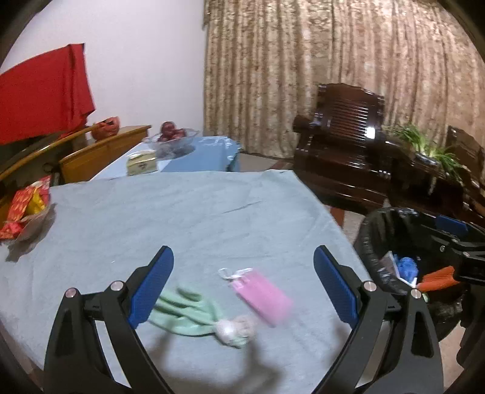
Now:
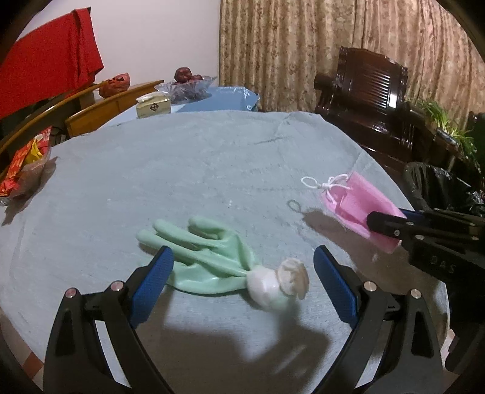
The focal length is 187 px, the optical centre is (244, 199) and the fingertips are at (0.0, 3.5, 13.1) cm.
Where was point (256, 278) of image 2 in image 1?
[221, 326]
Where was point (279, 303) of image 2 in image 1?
[236, 341]
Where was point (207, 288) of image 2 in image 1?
[191, 332]
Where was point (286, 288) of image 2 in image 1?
[241, 332]
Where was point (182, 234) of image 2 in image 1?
[172, 297]
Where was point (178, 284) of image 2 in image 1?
[172, 328]
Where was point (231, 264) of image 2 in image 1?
[205, 317]
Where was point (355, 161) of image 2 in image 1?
[315, 222]
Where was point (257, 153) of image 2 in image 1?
[230, 221]
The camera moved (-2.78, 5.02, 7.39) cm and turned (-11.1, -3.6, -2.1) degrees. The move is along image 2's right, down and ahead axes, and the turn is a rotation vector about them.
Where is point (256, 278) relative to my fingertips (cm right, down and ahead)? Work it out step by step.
In image 1: (221, 326)
Lens distortion: too large to triangulate
Estimated depth: about 12.5 cm
Right of the camera: about 0.9 cm
Down from the camera: about 5.7 cm
From the fingertips = (right, down, depth) - fingertips = (0.9, 5.7, 12.5) - (0.0, 3.5, 13.1) = (0.9, 2.2, -0.6) cm
Between the fingers? no
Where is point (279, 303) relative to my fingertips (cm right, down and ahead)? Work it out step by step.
In image 1: (236, 341)
Lens distortion: too large to triangulate
Estimated depth: about 12.1 cm
Right of the camera: about 2.6 cm
Down from the camera: about 7.7 cm
From the fingertips = (right, down, depth) - fingertips = (2.6, 7.7, 12.1) - (0.0, 3.5, 13.1) = (2.6, 4.2, -1.0) cm
Between the fingers? no
